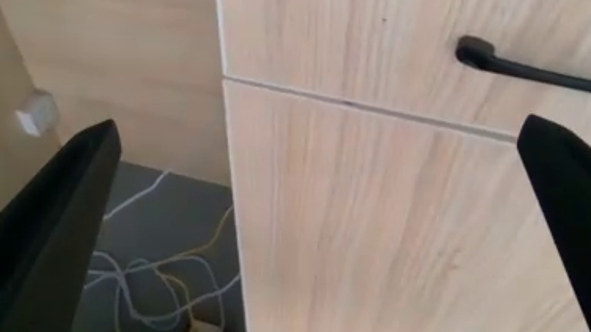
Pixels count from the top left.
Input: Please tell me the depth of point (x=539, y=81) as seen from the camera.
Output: Its depth is about 0.30 m.
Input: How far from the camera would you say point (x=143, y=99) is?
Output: About 1.24 m from the camera.
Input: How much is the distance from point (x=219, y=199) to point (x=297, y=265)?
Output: That's roughly 0.84 m.
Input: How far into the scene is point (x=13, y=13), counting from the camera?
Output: Depth: 1.14 m.
